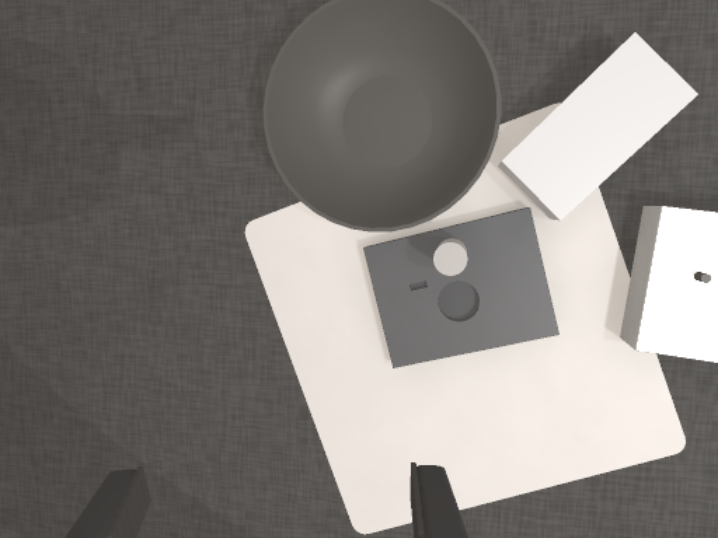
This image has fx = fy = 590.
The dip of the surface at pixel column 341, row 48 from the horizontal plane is 47°.
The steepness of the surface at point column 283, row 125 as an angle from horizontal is 61°.
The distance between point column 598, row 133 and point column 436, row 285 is 16.0 centimeters.
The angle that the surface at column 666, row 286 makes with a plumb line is 90°.
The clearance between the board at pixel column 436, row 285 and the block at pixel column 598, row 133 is 0.6 centimeters.
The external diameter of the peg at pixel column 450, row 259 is 2.3 centimeters.
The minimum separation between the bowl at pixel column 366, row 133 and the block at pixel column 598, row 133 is 0.9 centimeters.
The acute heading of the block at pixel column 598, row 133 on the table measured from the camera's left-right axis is 45°.
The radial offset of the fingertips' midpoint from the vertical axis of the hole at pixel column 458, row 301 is 3.9 centimeters.
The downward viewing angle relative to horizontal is 79°.
